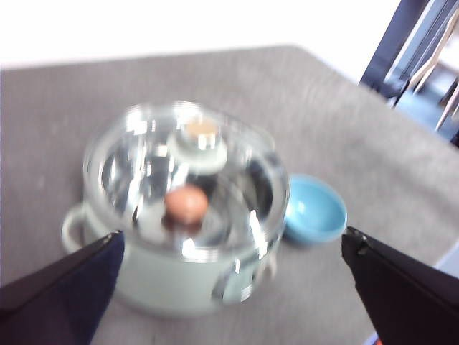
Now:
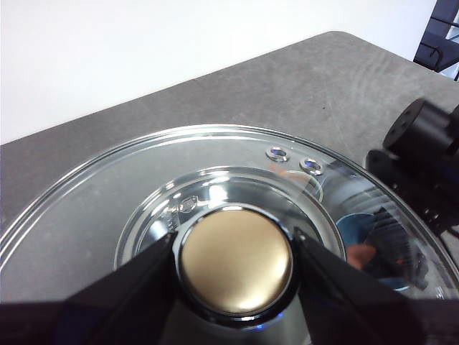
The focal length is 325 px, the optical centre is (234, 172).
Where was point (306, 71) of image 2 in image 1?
[267, 70]
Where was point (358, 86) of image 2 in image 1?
[311, 90]
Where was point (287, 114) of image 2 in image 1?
[248, 102]
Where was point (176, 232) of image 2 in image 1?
moved
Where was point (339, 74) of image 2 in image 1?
[296, 78]
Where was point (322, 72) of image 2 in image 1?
[281, 74]
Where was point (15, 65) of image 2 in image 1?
out of view
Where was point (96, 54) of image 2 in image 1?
out of view
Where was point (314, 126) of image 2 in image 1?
[270, 115]
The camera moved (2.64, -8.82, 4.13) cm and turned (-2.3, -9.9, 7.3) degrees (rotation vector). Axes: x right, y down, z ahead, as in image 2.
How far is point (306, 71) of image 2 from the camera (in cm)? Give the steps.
In image 1: (267, 70)
Lens distortion: small
Corrected for the turn = (267, 70) rotated by (2.3, 9.9, -7.3) degrees = (311, 45)
Parallax in y = 45 − 71 = -26 px
Pixels from centre = 45 − 172 = -127 px
Depth = (focal length × move down − pixels from centre × move ahead) ÷ parallax = (325 × (-8.82) − (-127) × 4.13) ÷ (-26) = (-2866.5 − (-524.51)) ÷ (-26) = -2341.99 ÷ (-26) = 90.1 cm
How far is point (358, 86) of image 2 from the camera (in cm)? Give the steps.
In image 1: (311, 90)
Lens distortion: small
Corrected for the turn = (311, 90) rotated by (2.3, 9.9, -7.3) degrees = (362, 57)
Parallax in y = 57 − 86 = -29 px
Pixels from centre = 57 − 172 = -115 px
Depth = (focal length × move down − pixels from centre × move ahead) ÷ parallax = (325 × (-8.82) − (-115) × 4.13) ÷ (-29) = (-2866.5 − (-474.95)) ÷ (-29) = -2391.55 ÷ (-29) = 82.5 cm
